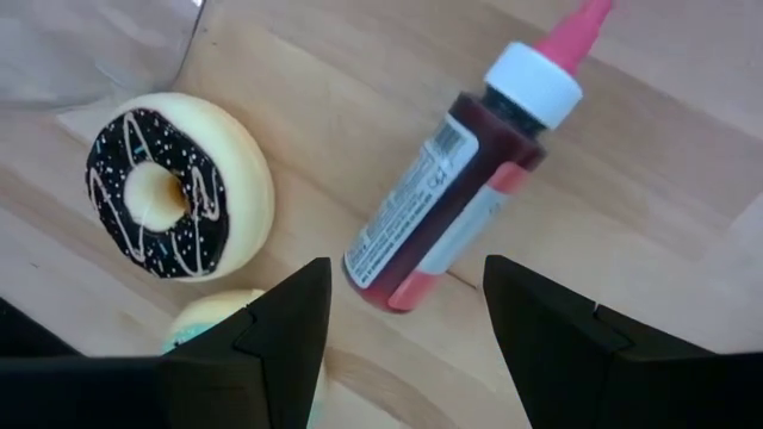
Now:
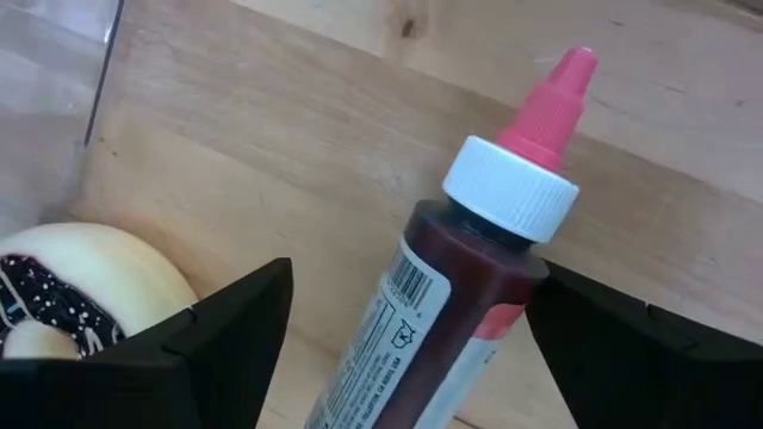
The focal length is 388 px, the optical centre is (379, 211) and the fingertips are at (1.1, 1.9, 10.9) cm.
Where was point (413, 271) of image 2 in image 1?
[452, 134]
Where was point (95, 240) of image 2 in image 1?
[200, 106]
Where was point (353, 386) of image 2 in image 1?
[390, 217]
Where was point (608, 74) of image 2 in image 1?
[623, 14]
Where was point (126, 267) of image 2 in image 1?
[223, 128]
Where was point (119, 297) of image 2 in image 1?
[218, 147]
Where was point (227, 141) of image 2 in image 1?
[307, 39]
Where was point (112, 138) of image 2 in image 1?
[214, 30]
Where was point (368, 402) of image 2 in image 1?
[401, 227]
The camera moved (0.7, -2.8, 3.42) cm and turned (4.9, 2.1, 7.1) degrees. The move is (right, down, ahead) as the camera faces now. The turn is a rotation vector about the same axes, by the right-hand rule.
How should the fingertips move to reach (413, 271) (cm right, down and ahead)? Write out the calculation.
Match in image 1: (452, 134)
Lens distortion: small
With the camera's turn undone = (452, 134) rotated by (-4.9, -2.1, -7.1) degrees = (429, 161)
Shift in y = 161 − 271 = -110 px
Pixels from centre = 161 − 211 = -50 px
Depth = (focal length × move down − pixels from centre × move ahead) / shift = (388 × (-2.8) − (-50) × 3.42) / (-110) = (-1086.4 − (-171)) / (-110) = -915.4 / (-110) = 8.3 cm
Right of the camera = (x − centre x) × depth / focal length = (413 − 379) × 8.3 / 388 = 0.7 cm
Down from the camera = (y − centre y) × depth / focal length = (271 − 211) × 8.3 / 388 = 1.3 cm
From the fingertips = (right, down, depth) − fingertips = (0.7, 1.3, 8.3) − (1.1, 1.9, 10.9) = (-0.4, -0.6, -2.6) cm
Between the fingers? maybe
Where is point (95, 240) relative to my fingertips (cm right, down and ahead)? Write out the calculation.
Match in image 1: (200, 106)
Lens distortion: small
With the camera's turn undone = (200, 106) rotated by (-4.9, -2.1, -7.1) degrees = (176, 163)
Shift in x = 176 − 95 = 81 px
Pixels from centre = 176 − 379 = -203 px
Depth = (focal length × move right − pixels from centre × move ahead) / shift = (388 × 0.7 − (-203) × 3.42) / 81 = (271.6 − (-694.26)) / 81 = 965.86 / 81 = 11.9 cm
Right of the camera = (x − centre x) × depth / focal length = (95 − 379) × 11.9 / 388 = -8.7 cm
Down from the camera = (y − centre y) × depth / focal length = (240 − 211) × 11.9 / 388 = 0.9 cm
From the fingertips = (right, down, depth) − fingertips = (-8.7, 0.9, 11.9) − (1.1, 1.9, 10.9) = (-9.8, -1.0, 1.0) cm
Between the fingers? no
